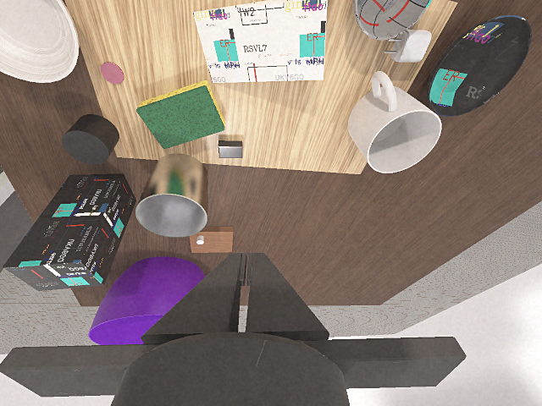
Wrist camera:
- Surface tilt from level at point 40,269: 1°
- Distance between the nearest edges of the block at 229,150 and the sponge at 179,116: 2.4 centimetres
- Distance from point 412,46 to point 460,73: 10.8 centimetres
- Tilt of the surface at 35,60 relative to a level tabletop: 43°
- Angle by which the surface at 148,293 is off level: 85°
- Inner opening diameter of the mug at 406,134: 9.2 centimetres
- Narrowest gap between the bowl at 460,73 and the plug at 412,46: 2.1 centimetres
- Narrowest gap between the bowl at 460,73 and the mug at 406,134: 1.1 centimetres
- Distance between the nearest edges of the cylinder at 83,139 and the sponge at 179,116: 5.2 centimetres
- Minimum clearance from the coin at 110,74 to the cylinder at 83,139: 5.3 centimetres
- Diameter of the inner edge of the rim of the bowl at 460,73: 11.5 centimetres
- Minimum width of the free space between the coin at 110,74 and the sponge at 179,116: 2.8 centimetres
